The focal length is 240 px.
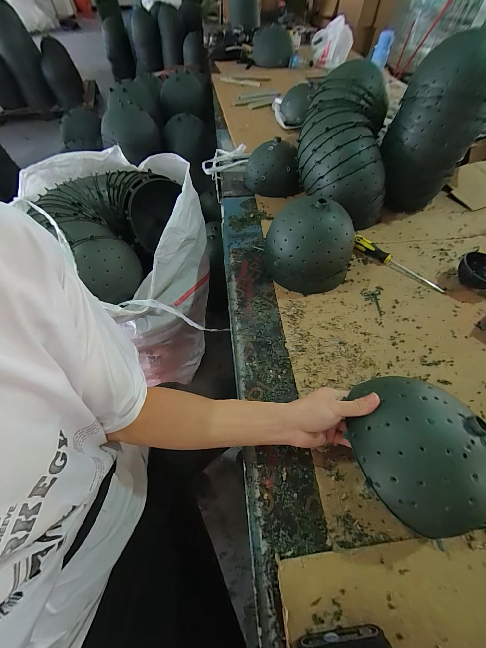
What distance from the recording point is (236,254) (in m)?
0.68

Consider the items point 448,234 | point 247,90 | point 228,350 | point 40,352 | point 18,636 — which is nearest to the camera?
point 40,352

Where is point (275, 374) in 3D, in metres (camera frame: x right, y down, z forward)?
(0.065, 0.103, 0.485)

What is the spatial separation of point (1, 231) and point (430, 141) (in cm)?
85.9

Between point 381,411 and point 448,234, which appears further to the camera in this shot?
point 448,234

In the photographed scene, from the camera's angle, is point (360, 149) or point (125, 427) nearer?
point (125, 427)

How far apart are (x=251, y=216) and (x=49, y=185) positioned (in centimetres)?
56.3

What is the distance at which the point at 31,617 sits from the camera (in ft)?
0.82

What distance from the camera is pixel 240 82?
156.2cm

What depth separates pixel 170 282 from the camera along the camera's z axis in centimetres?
68.6

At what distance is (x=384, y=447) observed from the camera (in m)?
0.30

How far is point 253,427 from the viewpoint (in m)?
0.34

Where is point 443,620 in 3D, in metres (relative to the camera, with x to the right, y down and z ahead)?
(0.257, 0.380, 0.308)

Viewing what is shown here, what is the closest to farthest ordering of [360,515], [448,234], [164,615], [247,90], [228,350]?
[360,515] < [164,615] < [448,234] < [228,350] < [247,90]

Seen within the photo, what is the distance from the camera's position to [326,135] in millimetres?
617

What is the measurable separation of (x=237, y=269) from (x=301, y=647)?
2.124 feet

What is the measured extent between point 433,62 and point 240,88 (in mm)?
1486

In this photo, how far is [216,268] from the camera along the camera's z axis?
116.7cm

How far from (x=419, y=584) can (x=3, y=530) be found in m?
0.48

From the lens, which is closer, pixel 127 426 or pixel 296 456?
pixel 127 426

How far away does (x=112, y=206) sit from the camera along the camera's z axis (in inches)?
25.87

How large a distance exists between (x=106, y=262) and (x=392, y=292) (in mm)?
674

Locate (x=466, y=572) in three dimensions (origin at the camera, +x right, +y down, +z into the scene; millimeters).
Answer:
(304, 338, 327)
